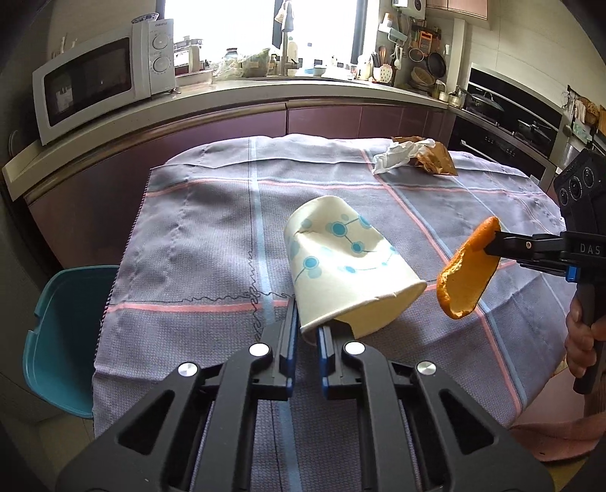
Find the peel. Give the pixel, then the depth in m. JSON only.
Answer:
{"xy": [466, 280], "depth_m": 0.127}

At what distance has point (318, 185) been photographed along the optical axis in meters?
0.260

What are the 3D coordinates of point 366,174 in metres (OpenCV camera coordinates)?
(0.080, -0.094, 0.295)

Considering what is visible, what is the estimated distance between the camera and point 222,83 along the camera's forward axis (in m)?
0.616

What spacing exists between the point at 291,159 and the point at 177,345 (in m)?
0.250

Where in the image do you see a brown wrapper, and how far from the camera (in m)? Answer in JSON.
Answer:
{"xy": [436, 159], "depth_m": 0.323}

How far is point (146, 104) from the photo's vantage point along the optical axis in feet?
1.260

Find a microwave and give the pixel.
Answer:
(95, 83)

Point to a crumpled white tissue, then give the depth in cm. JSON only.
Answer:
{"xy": [398, 155], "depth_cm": 28.8}

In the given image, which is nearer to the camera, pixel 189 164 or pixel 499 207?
pixel 189 164

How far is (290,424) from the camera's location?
94mm

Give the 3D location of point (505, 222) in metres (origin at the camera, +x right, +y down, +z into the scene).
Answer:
(0.303, -0.034, 0.257)

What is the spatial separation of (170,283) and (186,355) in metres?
0.059

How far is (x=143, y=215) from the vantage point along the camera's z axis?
0.201 metres

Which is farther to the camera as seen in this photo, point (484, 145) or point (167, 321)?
point (484, 145)

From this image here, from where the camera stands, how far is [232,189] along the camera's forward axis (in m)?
0.221

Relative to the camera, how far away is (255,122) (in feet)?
1.734

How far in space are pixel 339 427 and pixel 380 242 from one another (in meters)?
0.109

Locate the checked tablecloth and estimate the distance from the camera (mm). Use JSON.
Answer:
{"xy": [208, 227], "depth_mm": 195}

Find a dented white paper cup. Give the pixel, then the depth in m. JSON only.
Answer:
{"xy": [341, 261], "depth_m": 0.119}

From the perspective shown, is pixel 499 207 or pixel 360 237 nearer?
pixel 360 237

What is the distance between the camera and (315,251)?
121 millimetres

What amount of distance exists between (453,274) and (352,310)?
0.259 feet
